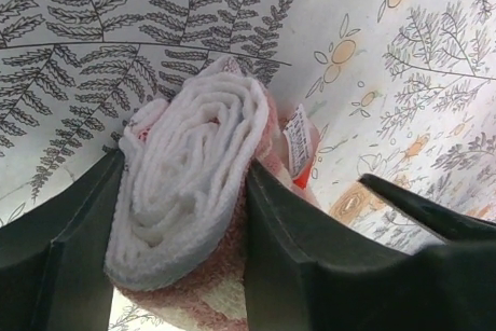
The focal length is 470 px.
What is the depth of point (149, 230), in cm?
12.0
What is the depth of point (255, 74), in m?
0.16
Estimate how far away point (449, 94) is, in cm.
26.6
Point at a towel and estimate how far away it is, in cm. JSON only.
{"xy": [196, 137], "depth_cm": 13.1}
